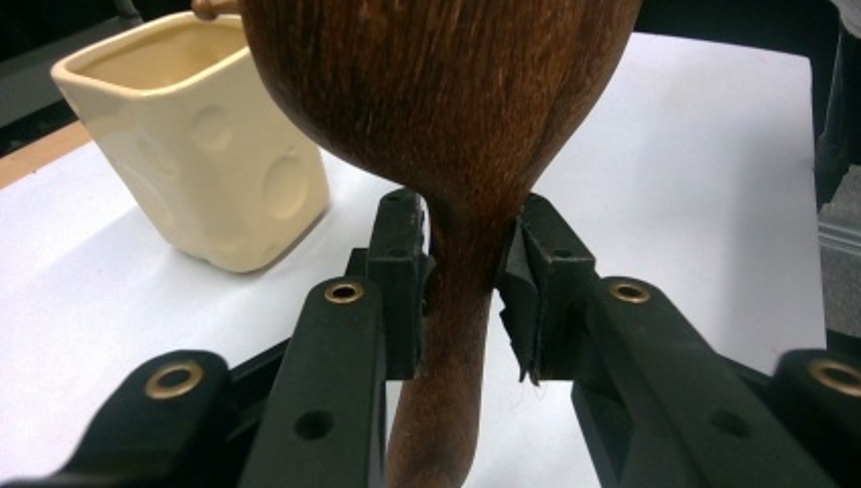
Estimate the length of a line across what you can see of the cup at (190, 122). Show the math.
True size ≈ 13.3 cm
Edge pixels: (134, 29), (274, 261)
Size in the image = sqrt((274 - 134)^2 + (261 - 29)^2) = 271 px
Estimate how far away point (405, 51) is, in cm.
6.5
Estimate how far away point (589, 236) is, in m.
0.249
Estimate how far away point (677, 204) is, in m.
0.262
